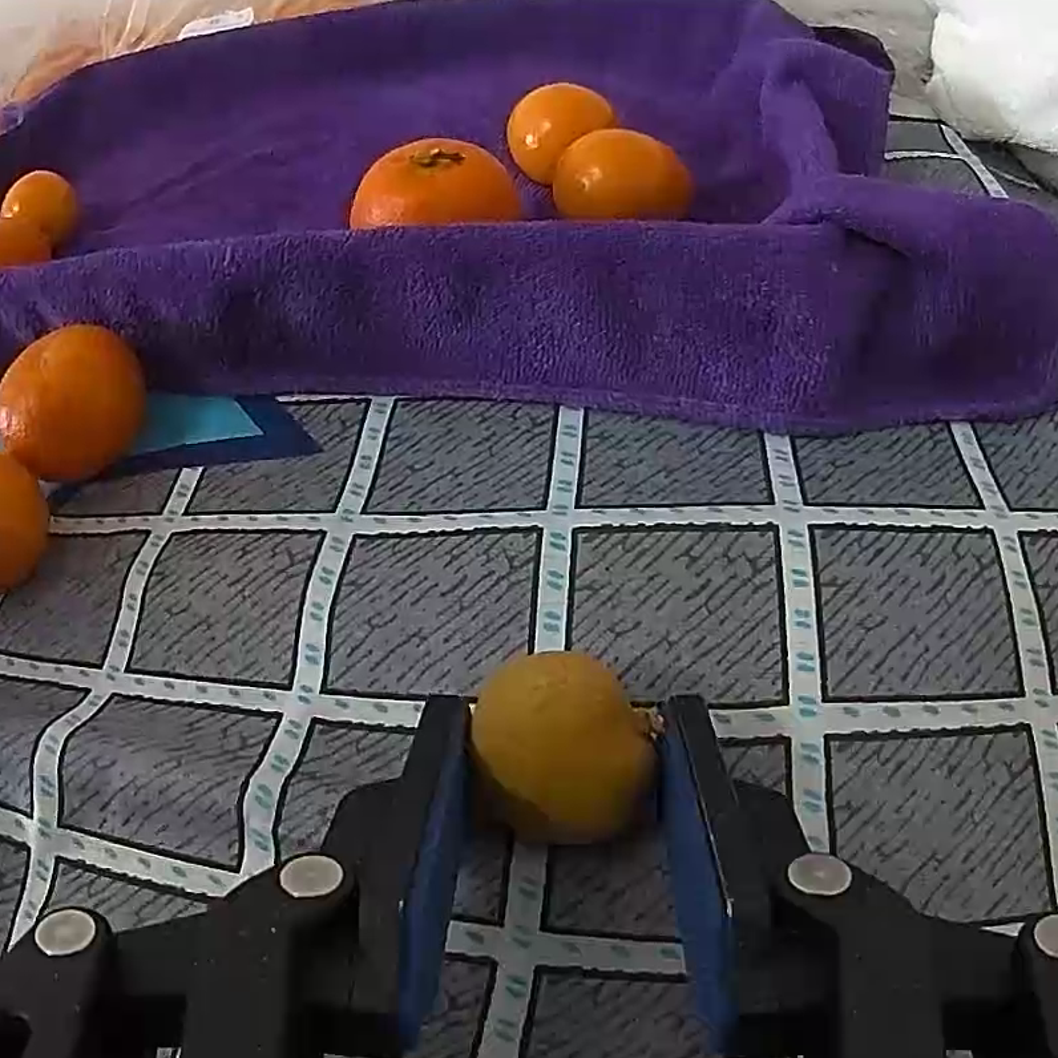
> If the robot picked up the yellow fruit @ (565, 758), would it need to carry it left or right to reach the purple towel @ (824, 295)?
Right
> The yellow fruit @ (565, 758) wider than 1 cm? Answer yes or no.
Yes
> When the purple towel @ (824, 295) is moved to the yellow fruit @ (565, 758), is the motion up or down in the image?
Down
